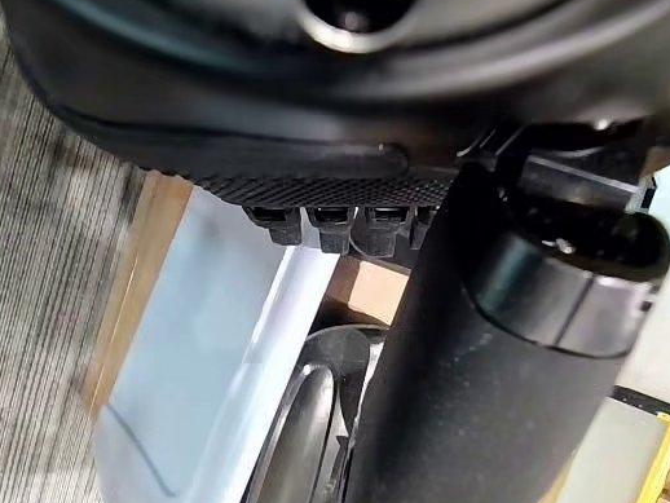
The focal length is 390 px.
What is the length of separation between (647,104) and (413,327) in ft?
0.152

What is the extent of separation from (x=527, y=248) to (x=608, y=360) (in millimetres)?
24

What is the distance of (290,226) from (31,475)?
680 millimetres

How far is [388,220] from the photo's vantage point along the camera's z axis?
0.495 feet

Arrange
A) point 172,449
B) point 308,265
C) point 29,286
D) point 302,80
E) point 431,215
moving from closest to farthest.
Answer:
point 302,80, point 431,215, point 308,265, point 172,449, point 29,286

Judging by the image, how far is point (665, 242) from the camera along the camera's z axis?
5.7 centimetres

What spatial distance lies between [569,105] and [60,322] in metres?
0.654

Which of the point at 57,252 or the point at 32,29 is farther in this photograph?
the point at 57,252

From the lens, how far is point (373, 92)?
0.164ft

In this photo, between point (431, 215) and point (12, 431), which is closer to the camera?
point (431, 215)

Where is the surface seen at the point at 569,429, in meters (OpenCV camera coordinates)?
(0.040, 0.031, 0.063)

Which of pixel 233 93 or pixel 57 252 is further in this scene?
pixel 57 252

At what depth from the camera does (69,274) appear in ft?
1.809

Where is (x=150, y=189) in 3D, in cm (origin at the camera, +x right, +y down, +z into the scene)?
(-24.7, -8.1, 56.4)

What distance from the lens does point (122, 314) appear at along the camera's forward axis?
1.759 feet

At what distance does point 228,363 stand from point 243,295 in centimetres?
5.0

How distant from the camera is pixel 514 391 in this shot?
0.198ft

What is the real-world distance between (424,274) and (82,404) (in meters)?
0.692

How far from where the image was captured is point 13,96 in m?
0.484

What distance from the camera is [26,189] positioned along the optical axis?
0.507m

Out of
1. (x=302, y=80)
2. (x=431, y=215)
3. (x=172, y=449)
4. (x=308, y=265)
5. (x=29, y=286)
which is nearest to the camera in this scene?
(x=302, y=80)

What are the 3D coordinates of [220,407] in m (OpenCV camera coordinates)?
(-0.078, 0.109, 0.275)

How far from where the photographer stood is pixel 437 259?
6.5cm
